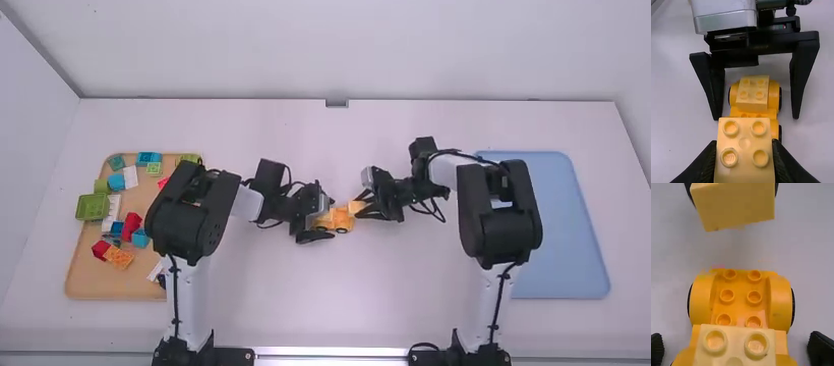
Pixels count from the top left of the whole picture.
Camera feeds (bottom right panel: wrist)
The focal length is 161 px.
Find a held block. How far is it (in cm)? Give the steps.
Position in the image: (733, 203)
Edge pixels: (695, 207), (774, 207)
Size in pixels = 774 - 695 = 79 px
Actual size ~ 3.7 cm
Depth = focal length * actual size / size in pixels = 161 * 3.7 / 79 = 7.5 cm
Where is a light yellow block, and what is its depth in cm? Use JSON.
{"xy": [733, 349], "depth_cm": 6.5}
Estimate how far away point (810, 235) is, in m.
0.165
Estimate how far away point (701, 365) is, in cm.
6.2
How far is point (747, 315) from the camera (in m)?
0.092
